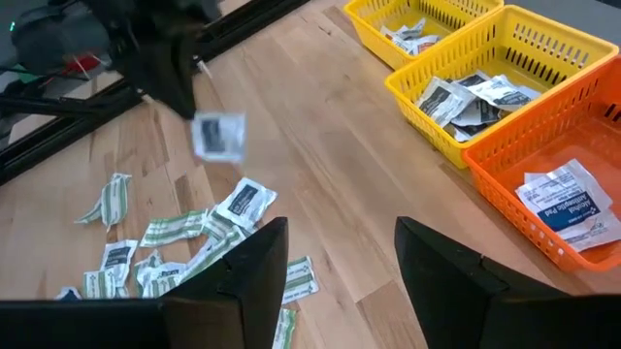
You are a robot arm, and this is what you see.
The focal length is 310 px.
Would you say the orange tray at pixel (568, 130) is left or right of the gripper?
Right!
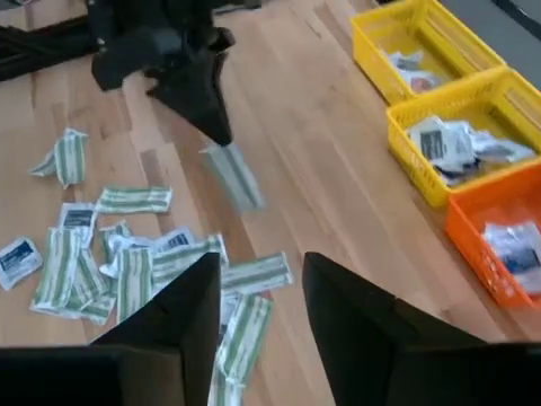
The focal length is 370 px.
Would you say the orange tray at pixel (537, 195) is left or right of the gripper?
Right!
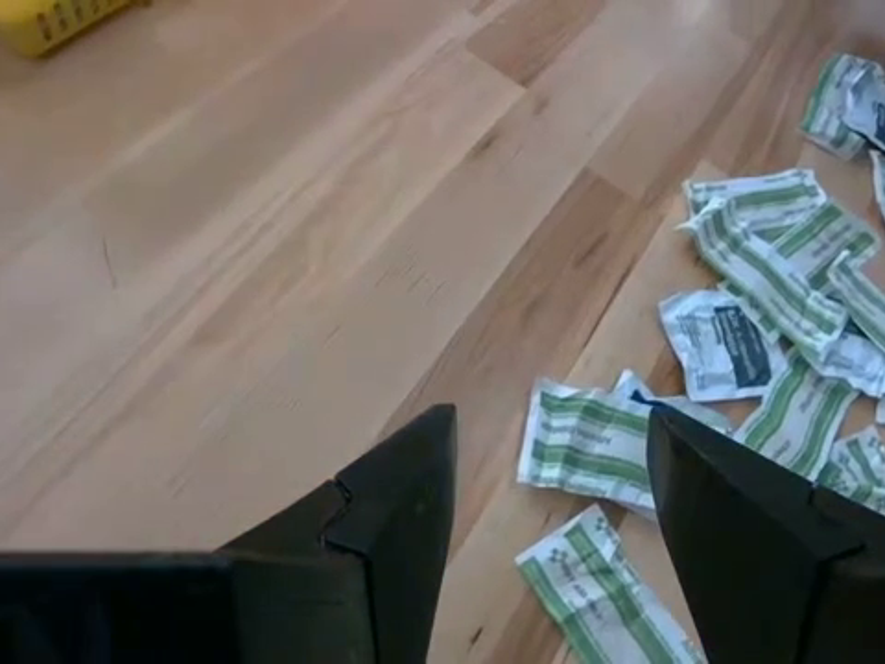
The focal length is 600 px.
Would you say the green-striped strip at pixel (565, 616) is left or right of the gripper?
Right!
